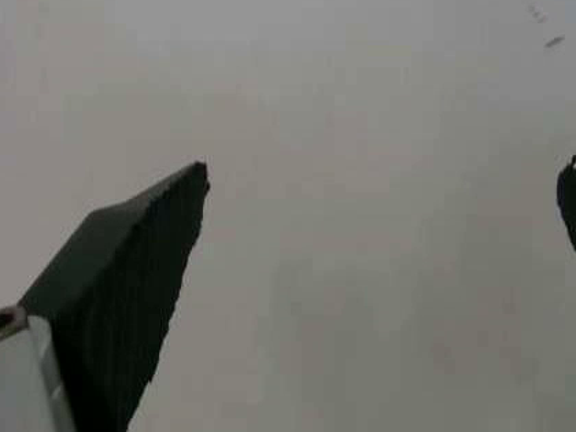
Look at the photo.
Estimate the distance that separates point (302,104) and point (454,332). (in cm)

roughly 18.4 centimeters

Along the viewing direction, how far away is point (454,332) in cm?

roughly 35.4 centimeters

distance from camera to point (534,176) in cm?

roughly 31.2 centimeters

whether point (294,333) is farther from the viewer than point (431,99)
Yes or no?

yes

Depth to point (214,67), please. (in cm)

roughly 33.0 centimeters

